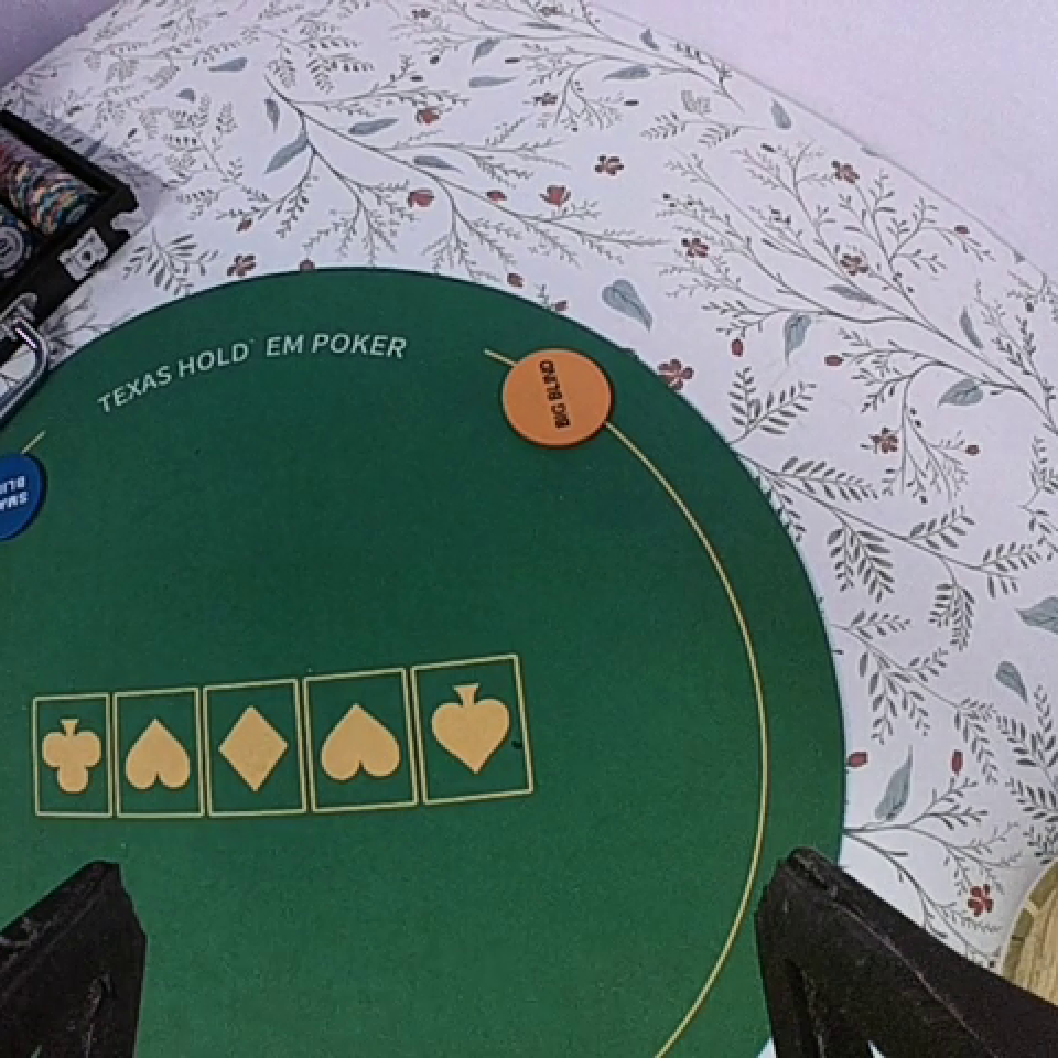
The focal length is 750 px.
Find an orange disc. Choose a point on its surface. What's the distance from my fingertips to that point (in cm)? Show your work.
Where the fingertips would meet: at (449, 909), depth ≈ 9.3 cm
Orange disc: at (556, 397), depth ≈ 32.9 cm
Ahead = object depth − fingertip depth = 32.9 − 9.3 = 23.6 cm
Right of the fingertips ≈ 5.1 cm
Down from the fingertips ≈ -10.9 cm
Total distance = √(ahead² + right² + down²) = √(23.6² + 5.1² + (-10.9)²) = 26.5 cm
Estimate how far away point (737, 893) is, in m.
0.252
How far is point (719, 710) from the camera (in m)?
0.278
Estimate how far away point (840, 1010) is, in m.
0.072
